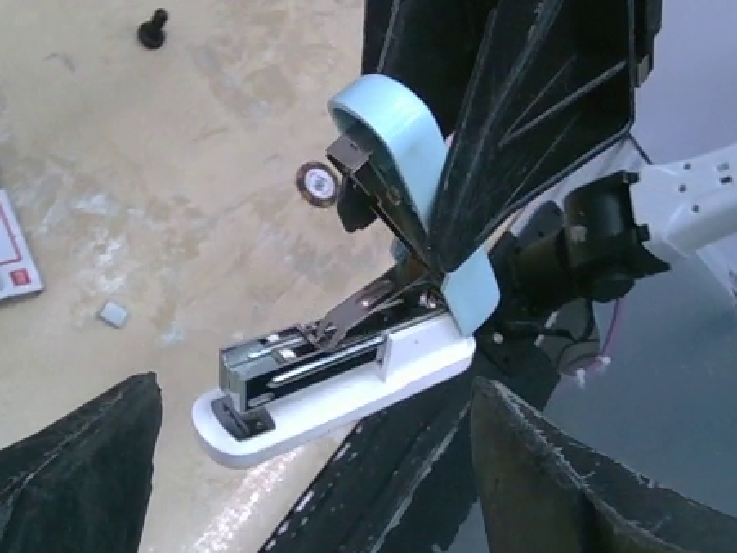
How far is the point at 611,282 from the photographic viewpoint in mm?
563

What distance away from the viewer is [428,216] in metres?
0.193

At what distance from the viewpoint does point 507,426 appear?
117 millimetres

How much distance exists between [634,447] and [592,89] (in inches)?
21.28

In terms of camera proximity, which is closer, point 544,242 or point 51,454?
point 51,454

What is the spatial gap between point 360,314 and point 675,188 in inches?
15.24

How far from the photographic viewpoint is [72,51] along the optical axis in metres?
0.494

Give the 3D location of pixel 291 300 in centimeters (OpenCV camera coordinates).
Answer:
(-5.8, 1.8, 52.7)

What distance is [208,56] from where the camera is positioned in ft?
1.829

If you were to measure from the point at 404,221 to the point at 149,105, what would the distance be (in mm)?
374

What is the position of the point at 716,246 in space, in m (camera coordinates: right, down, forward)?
(0.418, -0.036, 0.848)

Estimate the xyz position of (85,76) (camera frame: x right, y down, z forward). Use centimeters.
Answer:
(-20.1, -14.2, 49.3)

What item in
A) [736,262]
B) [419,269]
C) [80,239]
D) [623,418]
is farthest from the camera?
[736,262]

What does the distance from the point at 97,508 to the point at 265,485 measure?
1.234 ft

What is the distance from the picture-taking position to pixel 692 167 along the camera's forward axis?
51.5 centimetres

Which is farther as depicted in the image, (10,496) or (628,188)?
(628,188)

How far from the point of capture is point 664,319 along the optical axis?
761 mm

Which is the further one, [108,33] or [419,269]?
[108,33]

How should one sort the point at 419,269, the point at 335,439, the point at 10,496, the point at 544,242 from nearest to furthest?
the point at 10,496, the point at 419,269, the point at 335,439, the point at 544,242

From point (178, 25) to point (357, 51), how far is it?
17.2 cm

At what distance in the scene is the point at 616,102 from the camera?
0.212m

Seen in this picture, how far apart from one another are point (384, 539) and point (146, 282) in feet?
0.797

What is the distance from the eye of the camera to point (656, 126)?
0.820 metres
